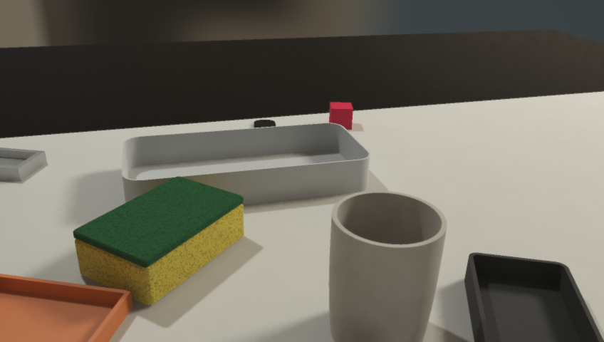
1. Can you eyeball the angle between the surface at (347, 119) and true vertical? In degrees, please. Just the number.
0
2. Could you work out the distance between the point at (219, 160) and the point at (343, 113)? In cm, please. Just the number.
18.0
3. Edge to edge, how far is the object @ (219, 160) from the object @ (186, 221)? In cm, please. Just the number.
0.5
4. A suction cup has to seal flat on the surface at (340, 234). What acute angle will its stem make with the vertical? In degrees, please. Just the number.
89
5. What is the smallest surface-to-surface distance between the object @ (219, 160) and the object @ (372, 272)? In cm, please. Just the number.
15.3
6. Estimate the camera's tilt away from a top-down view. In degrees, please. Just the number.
65
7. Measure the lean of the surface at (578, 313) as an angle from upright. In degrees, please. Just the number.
0
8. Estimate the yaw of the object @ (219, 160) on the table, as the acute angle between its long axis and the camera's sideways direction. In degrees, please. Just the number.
16
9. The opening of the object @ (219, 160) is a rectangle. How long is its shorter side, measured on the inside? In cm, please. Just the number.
10.3
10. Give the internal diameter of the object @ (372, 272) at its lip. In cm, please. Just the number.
5.9
